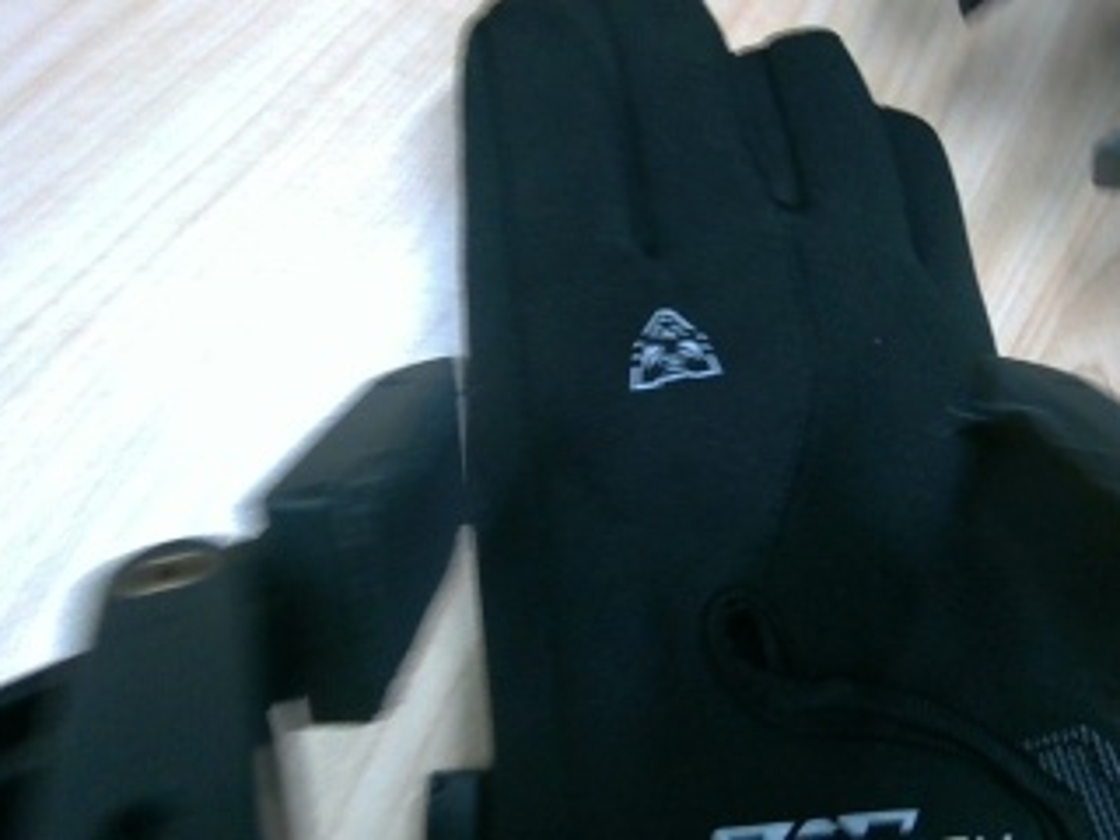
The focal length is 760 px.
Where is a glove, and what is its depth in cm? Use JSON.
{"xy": [782, 670], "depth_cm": 10.7}
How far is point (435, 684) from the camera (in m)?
0.117
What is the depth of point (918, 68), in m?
0.203
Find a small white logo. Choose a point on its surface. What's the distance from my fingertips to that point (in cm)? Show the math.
Where the fingertips would meet: pixel (733, 433), depth ≈ 11.2 cm
Small white logo: pixel (673, 358), depth ≈ 13.1 cm
Forward = object depth − fingertip depth = 13.1 − 11.2 = 1.9 cm
Right of the fingertips ≈ -0.8 cm
Down from the fingertips ≈ -1.3 cm
Distance = √(forward² + right² + down²) = √(1.9² + (-0.8)² + (-1.3)²) = 2.4 cm
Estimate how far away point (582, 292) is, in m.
0.135
